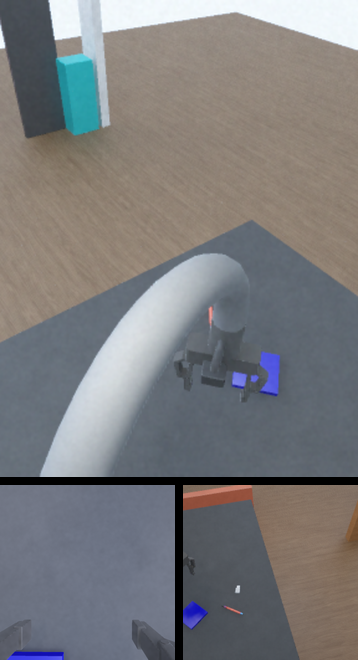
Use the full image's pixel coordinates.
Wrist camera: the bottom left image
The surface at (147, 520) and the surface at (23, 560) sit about 18.5 cm from each other.
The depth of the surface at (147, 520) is 18.6 cm.
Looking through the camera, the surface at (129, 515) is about 18.7 cm away.
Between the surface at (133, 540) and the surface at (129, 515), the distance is 3.6 cm.
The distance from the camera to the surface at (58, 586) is 18.9 cm.
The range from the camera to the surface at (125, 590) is 18.5 cm.
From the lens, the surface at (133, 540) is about 18.6 cm away.
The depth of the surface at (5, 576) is 19.3 cm.
